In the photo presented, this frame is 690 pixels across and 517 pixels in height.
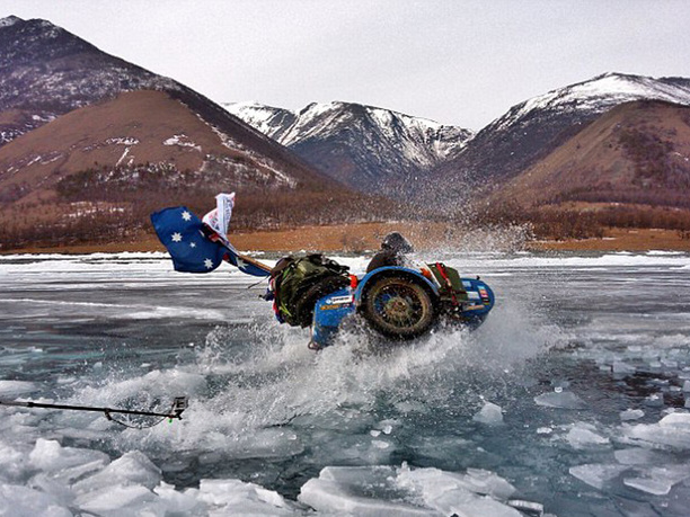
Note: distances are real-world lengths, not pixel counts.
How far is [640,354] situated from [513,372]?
7.67ft

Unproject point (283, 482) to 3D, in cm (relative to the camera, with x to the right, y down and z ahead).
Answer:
(-43, 158, 382)

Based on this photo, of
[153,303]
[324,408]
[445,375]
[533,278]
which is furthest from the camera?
[533,278]

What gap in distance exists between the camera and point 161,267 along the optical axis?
102 feet

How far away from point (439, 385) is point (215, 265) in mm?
3531

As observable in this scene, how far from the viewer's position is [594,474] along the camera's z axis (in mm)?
3860

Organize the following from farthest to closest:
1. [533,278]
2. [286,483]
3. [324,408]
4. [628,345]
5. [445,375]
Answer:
[533,278] → [628,345] → [445,375] → [324,408] → [286,483]

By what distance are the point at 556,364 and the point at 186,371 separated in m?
4.90

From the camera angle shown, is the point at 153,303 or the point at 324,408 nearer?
the point at 324,408

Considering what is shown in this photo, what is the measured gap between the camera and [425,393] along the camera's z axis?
592 centimetres

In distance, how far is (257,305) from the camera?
14.2 m

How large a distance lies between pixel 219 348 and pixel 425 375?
362 cm

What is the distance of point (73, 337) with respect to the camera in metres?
9.81

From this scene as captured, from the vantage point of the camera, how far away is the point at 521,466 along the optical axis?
4017mm

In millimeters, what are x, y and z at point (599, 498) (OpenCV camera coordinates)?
(1633, 1543, 3515)

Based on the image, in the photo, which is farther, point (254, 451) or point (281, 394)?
point (281, 394)

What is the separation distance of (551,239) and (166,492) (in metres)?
56.0

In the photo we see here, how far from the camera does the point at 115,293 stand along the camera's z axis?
57.4 feet

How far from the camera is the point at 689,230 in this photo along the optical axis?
2759 inches

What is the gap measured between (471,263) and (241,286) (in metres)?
15.7

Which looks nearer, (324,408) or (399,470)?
(399,470)

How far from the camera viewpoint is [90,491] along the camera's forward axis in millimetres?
3631

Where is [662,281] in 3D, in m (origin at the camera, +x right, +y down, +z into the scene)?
(11.11, 0.79, 19.18)
